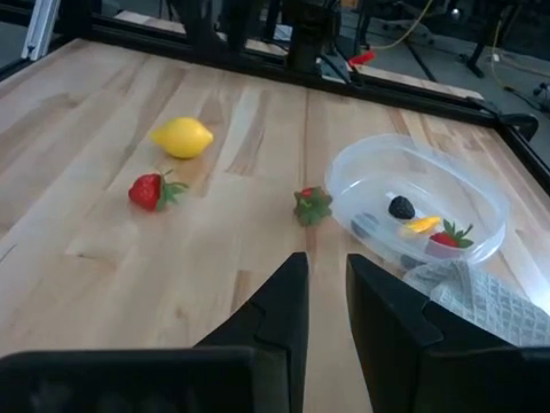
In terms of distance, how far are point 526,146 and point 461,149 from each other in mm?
118

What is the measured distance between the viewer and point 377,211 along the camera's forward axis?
0.387 meters

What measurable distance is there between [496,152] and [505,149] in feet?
0.096

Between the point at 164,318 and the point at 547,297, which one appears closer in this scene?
the point at 164,318

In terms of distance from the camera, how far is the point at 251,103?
21.07 inches

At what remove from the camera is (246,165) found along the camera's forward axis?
0.416m

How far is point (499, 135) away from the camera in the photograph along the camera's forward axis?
616 millimetres

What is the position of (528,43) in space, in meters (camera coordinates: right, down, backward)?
(2.850, -1.836, -3.966)

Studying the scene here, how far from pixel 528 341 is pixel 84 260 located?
12.17 inches

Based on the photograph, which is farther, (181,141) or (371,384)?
(181,141)

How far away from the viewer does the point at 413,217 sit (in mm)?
372

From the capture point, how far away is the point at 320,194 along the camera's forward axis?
347mm

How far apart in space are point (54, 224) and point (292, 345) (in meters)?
0.305

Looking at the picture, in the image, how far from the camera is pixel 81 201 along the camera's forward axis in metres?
0.333

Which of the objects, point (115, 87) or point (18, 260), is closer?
point (18, 260)

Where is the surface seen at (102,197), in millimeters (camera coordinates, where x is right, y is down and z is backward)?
(-151, -8, -340)

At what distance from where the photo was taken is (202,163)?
15.94 inches
